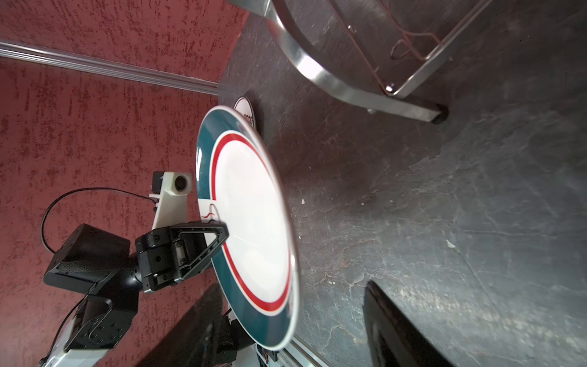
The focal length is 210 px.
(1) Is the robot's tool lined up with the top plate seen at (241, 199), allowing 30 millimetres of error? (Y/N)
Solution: N
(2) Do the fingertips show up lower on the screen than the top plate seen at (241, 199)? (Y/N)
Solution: Y.
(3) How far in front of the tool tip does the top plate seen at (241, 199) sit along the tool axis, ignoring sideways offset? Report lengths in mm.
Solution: Only counting the approach direction, the top plate seen at (241, 199) is forward of the fingertip plane by 117 millimetres.
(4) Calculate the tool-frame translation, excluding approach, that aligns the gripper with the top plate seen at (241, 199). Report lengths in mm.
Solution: The in-plane displacement from the gripper axis to the top plate seen at (241, 199) amounts to 51 millimetres to the left and 23 millimetres down.
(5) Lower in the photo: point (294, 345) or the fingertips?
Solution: In the photo, point (294, 345) appears lower than the fingertips.
